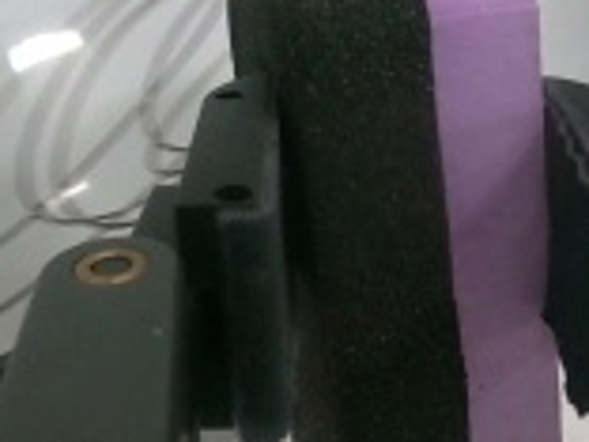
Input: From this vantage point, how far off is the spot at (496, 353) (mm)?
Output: About 92 mm from the camera.
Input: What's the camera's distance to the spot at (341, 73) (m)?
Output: It's about 0.087 m away.
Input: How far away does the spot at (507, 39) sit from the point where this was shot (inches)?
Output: 3.4 in, roughly.
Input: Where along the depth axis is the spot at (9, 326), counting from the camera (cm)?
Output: That's 17.0 cm.
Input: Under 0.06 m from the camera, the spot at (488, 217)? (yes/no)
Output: No.
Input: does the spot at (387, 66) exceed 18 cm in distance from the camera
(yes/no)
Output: No.
